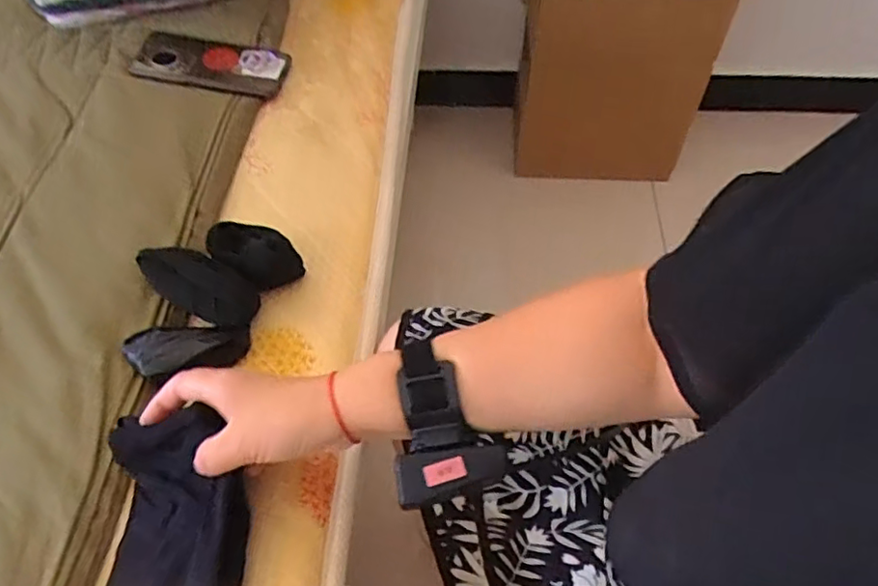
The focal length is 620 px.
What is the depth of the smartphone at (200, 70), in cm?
69.4
